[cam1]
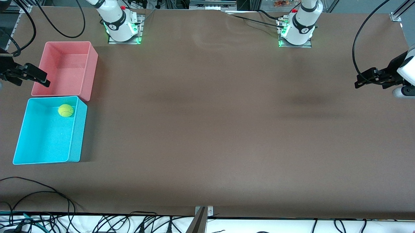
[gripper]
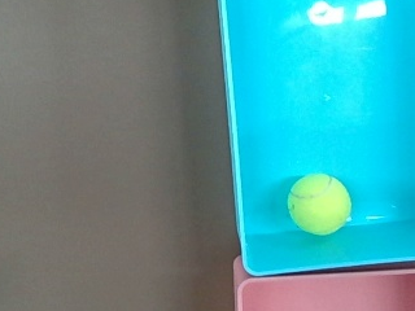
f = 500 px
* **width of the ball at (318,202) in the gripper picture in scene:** 6.8 centimeters
